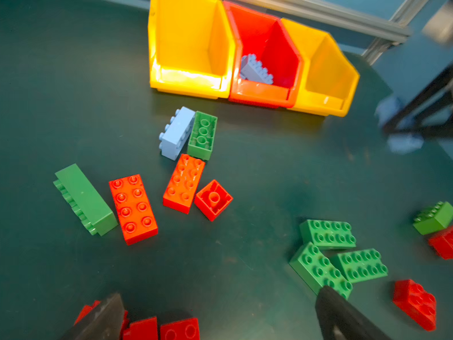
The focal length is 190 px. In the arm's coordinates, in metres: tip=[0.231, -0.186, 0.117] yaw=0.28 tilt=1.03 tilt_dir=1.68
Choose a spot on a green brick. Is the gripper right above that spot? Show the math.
Green brick: pixel (91, 209)
Spot straight below the gripper: (183, 302)
Error right in the picture ~ -0.093 m
Error up in the picture ~ 0.068 m
Picture right, in the arm's axes = (cos(yaw), sin(yaw)) = (cos(0.28), sin(0.28)) = (0.961, 0.276)
Picture up, in the arm's axes = (-sin(yaw), cos(yaw)) = (-0.276, 0.961)
Move = error right * picture right + error up * picture up = -0.093 * (0.961, 0.276) + 0.068 * (-0.276, 0.961) = (-0.108, 0.040) m
New position = tip + move = (0.231, -0.186) + (-0.108, 0.040) = (0.123, -0.146) m
Distance to move = sqrt((-0.108)**2 + 0.040**2) = 0.115 m
Lined up (within 0.02 m)? 0.115 >= 0.02, so no
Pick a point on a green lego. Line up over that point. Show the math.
Green lego: pixel (434, 218)
Spot straight below the gripper: (183, 302)
Error right in the picture ~ 0.379 m
Error up in the picture ~ 0.103 m
Picture right, in the arm's axes = (cos(yaw), sin(yaw)) = (cos(0.28), sin(0.28)) = (0.961, 0.276)
Picture up, in the arm's axes = (-sin(yaw), cos(yaw)) = (-0.276, 0.961)
Move = error right * picture right + error up * picture up = 0.379 * (0.961, 0.276) + 0.103 * (-0.276, 0.961) = (0.336, 0.204) m
New position = tip + move = (0.231, -0.186) + (0.336, 0.204) = (0.567, 0.018) m
Distance to move = sqrt(0.336**2 + 0.204**2) = 0.393 m
Lined up before the move (within 0.02 m)? 0.393 >= 0.02, so no
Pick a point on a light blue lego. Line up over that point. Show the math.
Light blue lego: pixel (173, 138)
Spot straight below the gripper: (183, 302)
Error right in the picture ~ -0.029 m
Error up in the picture ~ 0.160 m
Picture right, in the arm's axes = (cos(yaw), sin(yaw)) = (cos(0.28), sin(0.28)) = (0.961, 0.276)
Picture up, in the arm's axes = (-sin(yaw), cos(yaw)) = (-0.276, 0.961)
Move = error right * picture right + error up * picture up = -0.029 * (0.961, 0.276) + 0.160 * (-0.276, 0.961) = (-0.072, 0.146) m
New position = tip + move = (0.231, -0.186) + (-0.072, 0.146) = (0.159, -0.040) m
Distance to move = sqrt((-0.072)**2 + 0.146**2) = 0.163 m
Lined up before the move (within 0.02 m)? 0.163 >= 0.02, so no
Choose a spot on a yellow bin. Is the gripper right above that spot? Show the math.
Yellow bin: pixel (190, 36)
Spot straight below the gripper: (183, 302)
Error right in the picture ~ -0.022 m (as if seen from straight overhead; perspective puts the point's pixel right of the landing spot)
Error up in the picture ~ 0.415 m
Picture right, in the arm's axes = (cos(yaw), sin(yaw)) = (cos(0.28), sin(0.28)) = (0.961, 0.276)
Picture up, in the arm's axes = (-sin(yaw), cos(yaw)) = (-0.276, 0.961)
Move = error right * picture right + error up * picture up = -0.022 * (0.961, 0.276) + 0.415 * (-0.276, 0.961) = (-0.136, 0.393) m
New position = tip + move = (0.231, -0.186) + (-0.136, 0.393) = (0.095, 0.207) m
Distance to move = sqrt((-0.136)**2 + 0.393**2) = 0.416 m
Lined up (within 0.02 m)? 0.416 >= 0.02, so no
